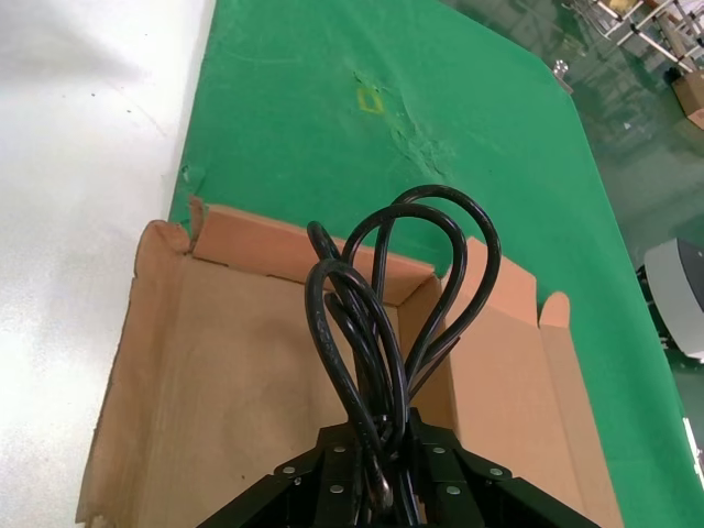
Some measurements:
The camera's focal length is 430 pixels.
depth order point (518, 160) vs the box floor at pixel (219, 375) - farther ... point (518, 160)
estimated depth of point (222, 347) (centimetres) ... 28.3
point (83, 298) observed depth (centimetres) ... 26.2
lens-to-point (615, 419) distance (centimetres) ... 44.5
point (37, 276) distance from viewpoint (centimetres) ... 25.7
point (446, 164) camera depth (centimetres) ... 49.0
